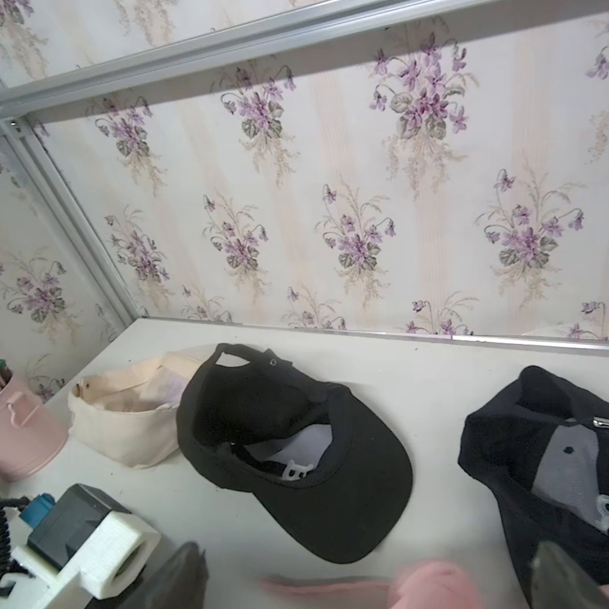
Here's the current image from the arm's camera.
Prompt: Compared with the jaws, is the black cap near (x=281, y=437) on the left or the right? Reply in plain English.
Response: The answer is left.

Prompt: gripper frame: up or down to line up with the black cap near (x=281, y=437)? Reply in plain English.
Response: The gripper should go down.

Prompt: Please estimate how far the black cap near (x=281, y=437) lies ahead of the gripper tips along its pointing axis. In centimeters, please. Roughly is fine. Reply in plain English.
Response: Something like 33 cm.

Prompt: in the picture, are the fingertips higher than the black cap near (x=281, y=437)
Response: No.

